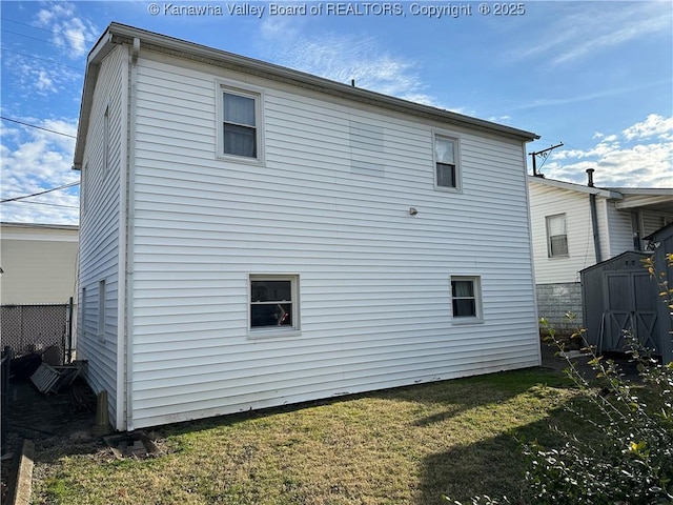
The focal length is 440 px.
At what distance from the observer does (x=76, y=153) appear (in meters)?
12.2

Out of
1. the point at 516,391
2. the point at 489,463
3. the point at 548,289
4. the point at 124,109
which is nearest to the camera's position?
the point at 489,463

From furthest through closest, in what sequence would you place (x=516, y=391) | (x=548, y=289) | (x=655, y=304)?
(x=548, y=289) → (x=655, y=304) → (x=516, y=391)

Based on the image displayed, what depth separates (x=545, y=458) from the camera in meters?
2.65

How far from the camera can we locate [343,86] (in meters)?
8.15

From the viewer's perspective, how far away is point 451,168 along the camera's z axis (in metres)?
9.86

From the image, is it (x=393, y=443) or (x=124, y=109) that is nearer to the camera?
(x=393, y=443)

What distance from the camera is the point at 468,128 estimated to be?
10031 millimetres

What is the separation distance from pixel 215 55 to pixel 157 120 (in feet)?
4.56

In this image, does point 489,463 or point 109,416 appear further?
point 109,416

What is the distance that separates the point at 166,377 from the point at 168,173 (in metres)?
2.96

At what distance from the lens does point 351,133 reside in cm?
847

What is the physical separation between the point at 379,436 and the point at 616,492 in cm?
347

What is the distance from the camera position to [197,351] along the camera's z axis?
6.49m

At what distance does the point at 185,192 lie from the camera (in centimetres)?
668

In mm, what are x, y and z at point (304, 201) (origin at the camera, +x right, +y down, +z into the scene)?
(-563, -896, 7754)

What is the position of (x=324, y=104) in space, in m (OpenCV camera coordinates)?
(-0.22, -2.74, 8.18)

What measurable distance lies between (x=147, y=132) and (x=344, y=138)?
3502 millimetres

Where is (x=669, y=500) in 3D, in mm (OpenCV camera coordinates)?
(1599, 1190, 2121)

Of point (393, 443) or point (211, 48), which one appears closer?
point (393, 443)

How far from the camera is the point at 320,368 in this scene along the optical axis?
7566 millimetres

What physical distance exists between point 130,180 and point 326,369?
432 centimetres

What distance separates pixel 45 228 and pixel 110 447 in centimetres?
1462
